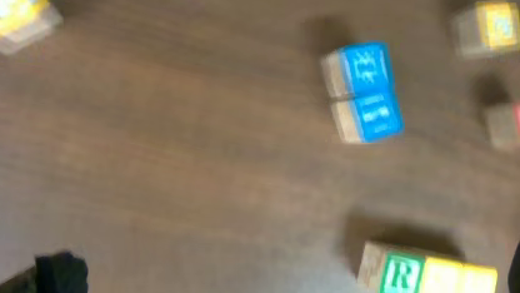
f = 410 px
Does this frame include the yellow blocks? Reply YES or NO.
YES
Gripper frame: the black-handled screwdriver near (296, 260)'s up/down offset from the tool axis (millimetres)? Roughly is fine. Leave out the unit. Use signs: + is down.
No black-handled screwdriver visible
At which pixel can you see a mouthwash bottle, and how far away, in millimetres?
Mouthwash bottle not visible
